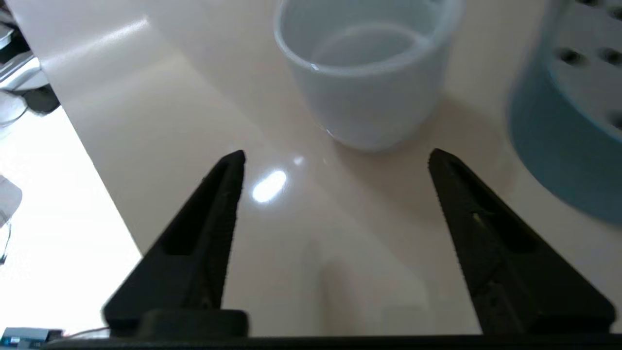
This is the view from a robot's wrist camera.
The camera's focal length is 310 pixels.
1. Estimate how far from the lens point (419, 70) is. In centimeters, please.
About 13.5 cm
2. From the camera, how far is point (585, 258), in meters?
About 0.144 m
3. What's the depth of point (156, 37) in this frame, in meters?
About 0.318 m
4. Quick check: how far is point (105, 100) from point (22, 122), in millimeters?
About 2182 mm
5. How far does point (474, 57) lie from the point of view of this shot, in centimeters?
About 21.1 cm
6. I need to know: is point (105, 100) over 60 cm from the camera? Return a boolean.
False
